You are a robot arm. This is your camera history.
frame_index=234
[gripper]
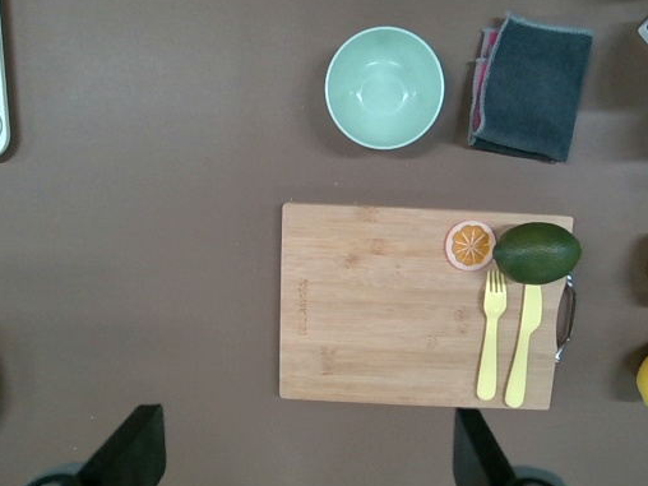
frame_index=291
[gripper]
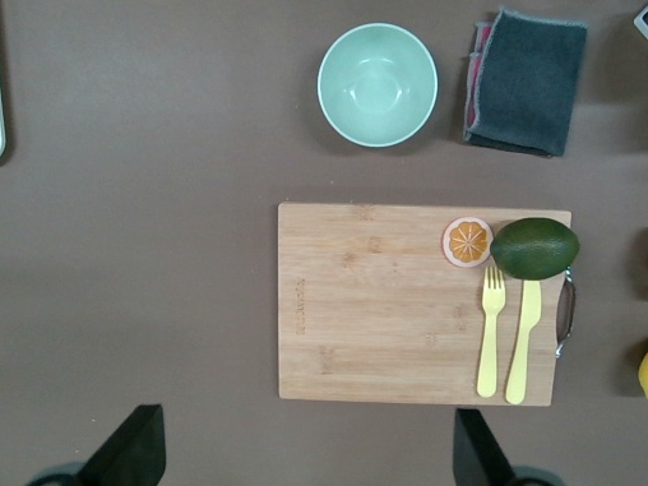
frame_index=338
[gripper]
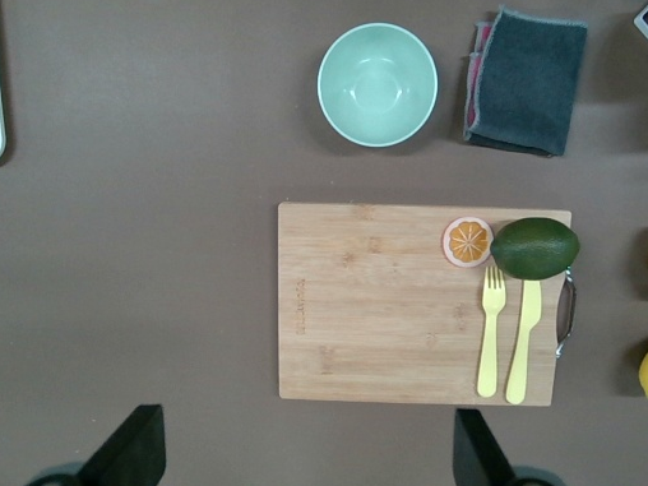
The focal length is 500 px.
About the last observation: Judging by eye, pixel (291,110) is 55.4 centimetres from the camera.
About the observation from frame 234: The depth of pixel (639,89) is 52.6 centimetres.
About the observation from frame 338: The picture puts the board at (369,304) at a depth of 57.3 centimetres.
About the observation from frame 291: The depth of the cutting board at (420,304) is 56.9 centimetres.
